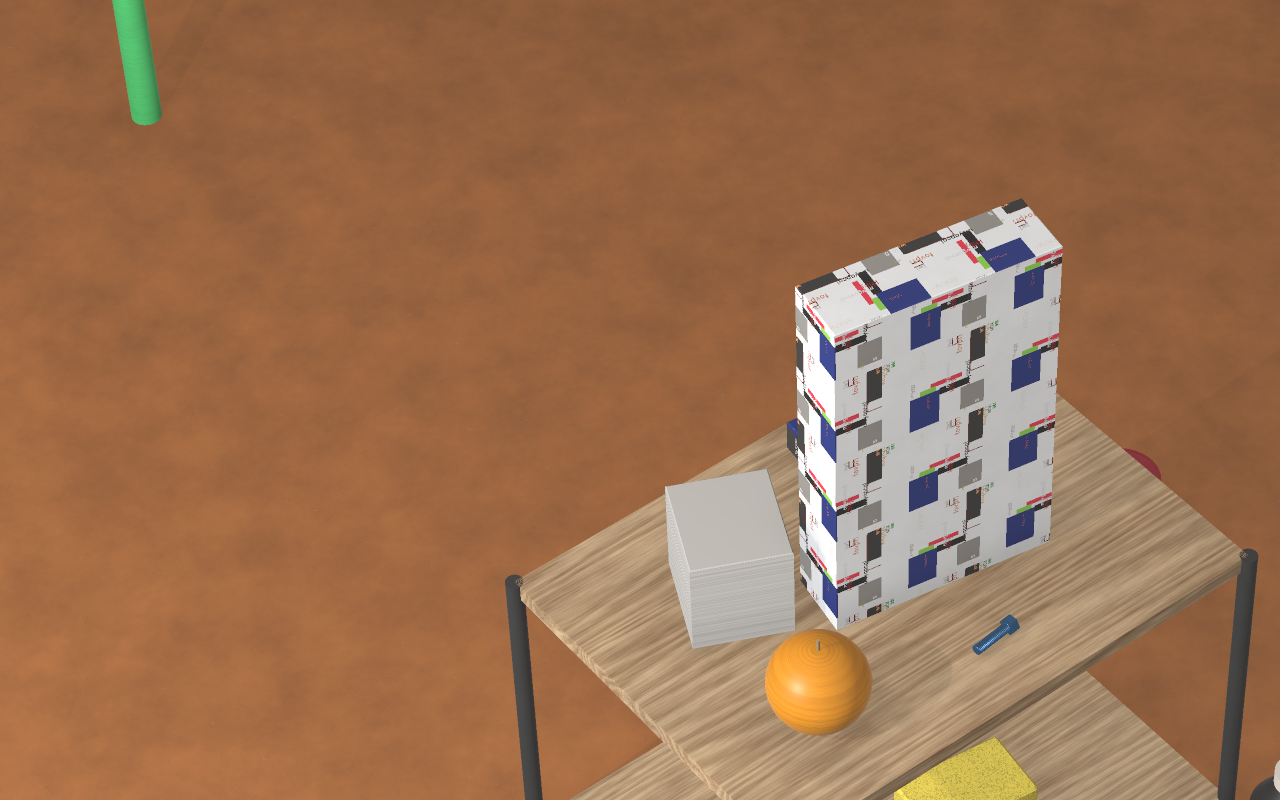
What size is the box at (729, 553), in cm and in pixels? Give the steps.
Physical size ≈ 11.7 cm
Opposite edges: (716, 478), (745, 638)
Size in pixels = sqrt((745 - 716)^2 + (638 - 478)^2) = 163 px
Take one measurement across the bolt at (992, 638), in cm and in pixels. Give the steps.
Physical size ≈ 4.0 cm
Opposite edges: (975, 652), (1016, 619)
Size in pixels = sqrt((1016 - 975)^2 + (652 - 619)^2) = 53 px
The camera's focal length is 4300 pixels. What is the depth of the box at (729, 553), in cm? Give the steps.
Depth = focal length * physical size / size in pixels = 4300 * 11.7 / 163 = 308.7 cm
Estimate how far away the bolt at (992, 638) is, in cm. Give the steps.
Depth = focal length * physical size / size in pixels = 4300 * 4.0 / 53 = 324.5 cm
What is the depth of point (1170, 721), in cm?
339.4
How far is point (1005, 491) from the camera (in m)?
3.07
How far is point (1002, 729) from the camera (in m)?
3.38
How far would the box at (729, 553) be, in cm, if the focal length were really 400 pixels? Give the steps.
Depth = focal length * physical size / size in pixels = 400 * 11.7 / 163 = 28.7 cm
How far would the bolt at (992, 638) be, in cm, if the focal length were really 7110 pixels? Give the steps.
Depth = focal length * physical size / size in pixels = 7110 * 4.0 / 53 = 536.6 cm
